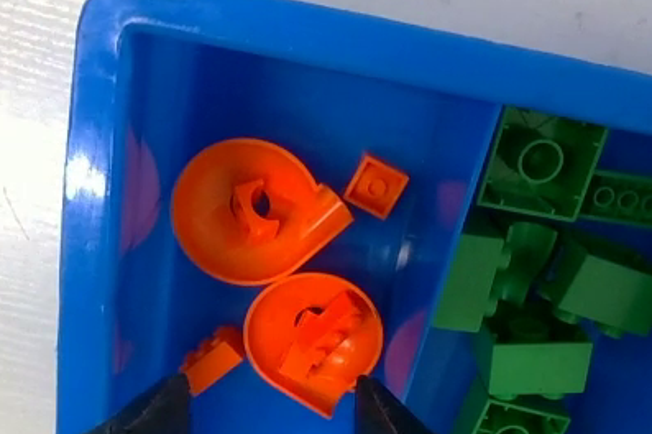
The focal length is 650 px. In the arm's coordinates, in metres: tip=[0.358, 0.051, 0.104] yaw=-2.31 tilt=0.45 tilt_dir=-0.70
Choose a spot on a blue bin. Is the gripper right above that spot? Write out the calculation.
Blue bin: pixel (186, 66)
Going straight down, the gripper lands at: (282, 280)
Offset right in the image ≈ -0.029 m
Offset up in the image ≈ 0.066 m
Image right, in the arm's axes = (cos(yaw), sin(yaw)) = (cos(-2.31), sin(-2.31)) = (-0.674, -0.739)
Image up, in the arm's axes = (-sin(yaw), cos(yaw)) = (0.739, -0.674)
Move = offset right × image right + offset up × image up = -0.029 × (-0.674, -0.739) + 0.066 × (0.739, -0.674) = (0.068, -0.023) m
New position = tip + move = (0.358, 0.051) + (0.068, -0.023) = (0.426, 0.028) m
Length of the move = √(0.068² + (-0.023)²) = 0.072 m
Lined up (within 0.02 m)? 0.072 ≥ 0.02, so no
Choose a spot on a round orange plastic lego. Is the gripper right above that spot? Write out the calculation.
Round orange plastic lego: pixel (314, 334)
Going straight down, the gripper lands at: (282, 280)
Offset right in the image ≈ 0.010 m
Offset up in the image ≈ -0.020 m
Image right, in the arm's axes = (cos(yaw), sin(yaw)) = (cos(-2.31), sin(-2.31)) = (-0.674, -0.739)
Image up, in the arm's axes = (-sin(yaw), cos(yaw)) = (0.739, -0.674)
Move = offset right × image right + offset up × image up = 0.010 × (-0.674, -0.739) + (-0.020) × (0.739, -0.674) = (-0.022, 0.006) m
New position = tip + move = (0.358, 0.051) + (-0.022, 0.006) = (0.336, 0.057) m
Length of the move = √((-0.022)² + 0.006²) = 0.023 m
Lined up (within 0.02 m)? 0.023 ≥ 0.02, so no
